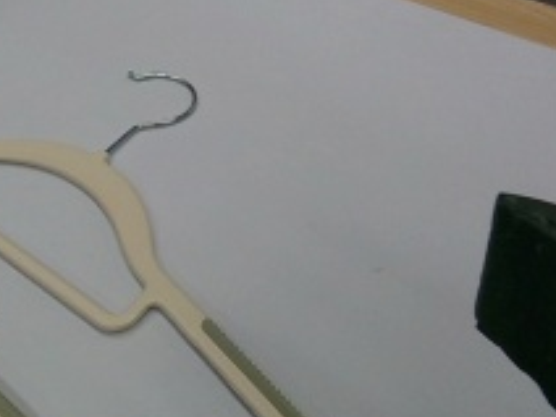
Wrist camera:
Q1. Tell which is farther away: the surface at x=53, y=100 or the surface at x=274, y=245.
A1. The surface at x=53, y=100 is the farther one.

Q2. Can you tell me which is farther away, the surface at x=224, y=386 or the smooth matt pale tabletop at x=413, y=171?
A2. The smooth matt pale tabletop at x=413, y=171, it's more distant.

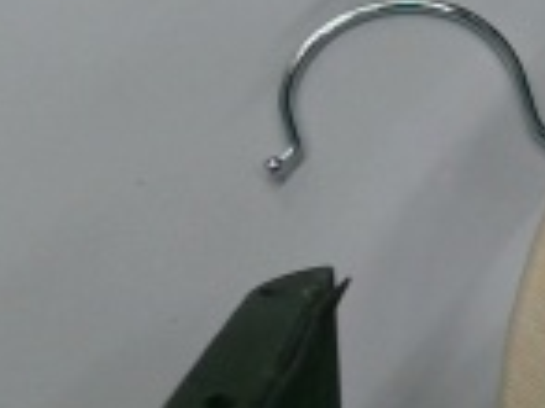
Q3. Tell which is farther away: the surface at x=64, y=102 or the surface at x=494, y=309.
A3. The surface at x=64, y=102 is the farther one.

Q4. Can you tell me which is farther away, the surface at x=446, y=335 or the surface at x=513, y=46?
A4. The surface at x=513, y=46, it's more distant.

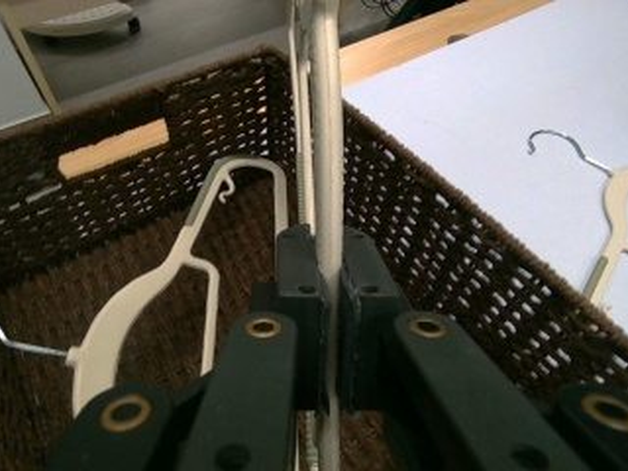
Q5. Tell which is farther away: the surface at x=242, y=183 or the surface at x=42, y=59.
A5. The surface at x=42, y=59 is the farther one.

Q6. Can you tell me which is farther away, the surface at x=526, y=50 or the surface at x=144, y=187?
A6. The surface at x=526, y=50, it's more distant.

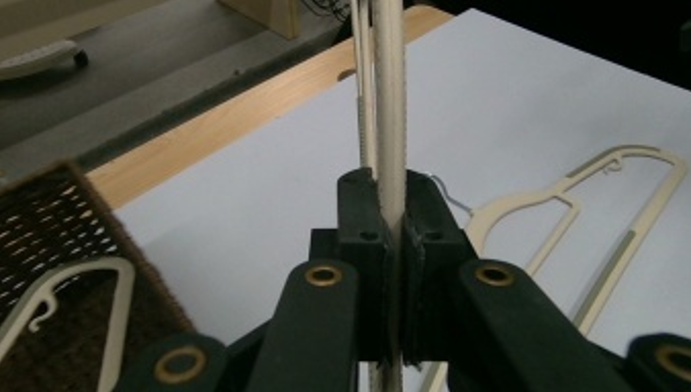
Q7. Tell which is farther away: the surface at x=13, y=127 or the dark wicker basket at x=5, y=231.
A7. The surface at x=13, y=127 is the farther one.

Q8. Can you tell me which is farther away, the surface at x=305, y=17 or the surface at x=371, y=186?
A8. The surface at x=305, y=17, it's more distant.

